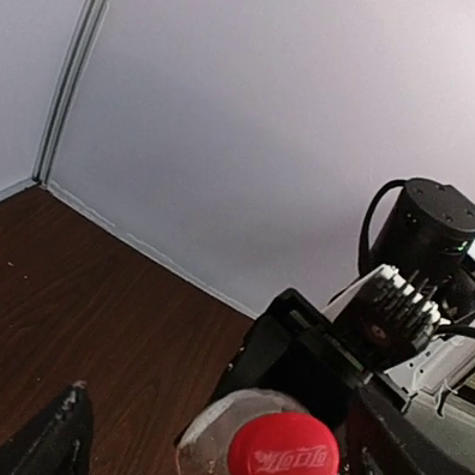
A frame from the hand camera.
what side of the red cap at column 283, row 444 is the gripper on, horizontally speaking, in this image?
Left
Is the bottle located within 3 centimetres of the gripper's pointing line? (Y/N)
Y
